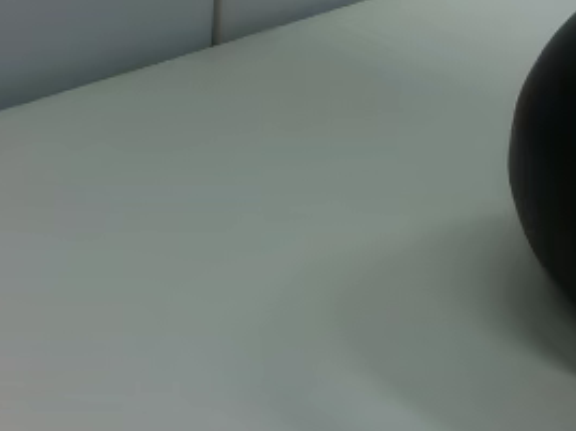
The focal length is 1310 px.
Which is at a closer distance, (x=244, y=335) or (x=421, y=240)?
(x=244, y=335)

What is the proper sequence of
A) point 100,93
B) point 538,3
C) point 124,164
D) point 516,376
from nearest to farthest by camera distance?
point 516,376 → point 124,164 → point 100,93 → point 538,3

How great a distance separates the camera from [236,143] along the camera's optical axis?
455mm

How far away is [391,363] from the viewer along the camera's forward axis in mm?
330

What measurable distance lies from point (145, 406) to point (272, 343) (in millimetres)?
43

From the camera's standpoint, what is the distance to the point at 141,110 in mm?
477

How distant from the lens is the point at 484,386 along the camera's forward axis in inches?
12.75

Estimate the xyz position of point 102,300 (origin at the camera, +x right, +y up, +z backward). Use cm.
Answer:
(-4.9, -2.3, -34.9)

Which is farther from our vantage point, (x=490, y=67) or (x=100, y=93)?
(x=490, y=67)

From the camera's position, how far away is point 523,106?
34.9 cm

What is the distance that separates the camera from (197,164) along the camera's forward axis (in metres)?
0.435

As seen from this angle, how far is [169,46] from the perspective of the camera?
21.12 inches

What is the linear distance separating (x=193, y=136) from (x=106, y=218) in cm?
7.2

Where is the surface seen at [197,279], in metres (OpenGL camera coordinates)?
(-0.025, -0.018, -0.364)

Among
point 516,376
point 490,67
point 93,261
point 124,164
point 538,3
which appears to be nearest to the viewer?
point 516,376

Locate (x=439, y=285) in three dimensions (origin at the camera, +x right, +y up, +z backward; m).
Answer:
(0.042, -0.020, -0.369)

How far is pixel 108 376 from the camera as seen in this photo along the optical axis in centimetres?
31.7

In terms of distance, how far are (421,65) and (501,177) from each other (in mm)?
112

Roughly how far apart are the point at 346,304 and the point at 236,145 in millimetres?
114

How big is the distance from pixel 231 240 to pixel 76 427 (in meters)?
0.104

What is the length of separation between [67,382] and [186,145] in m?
0.153

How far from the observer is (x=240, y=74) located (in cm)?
52.0

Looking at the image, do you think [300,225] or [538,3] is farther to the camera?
[538,3]
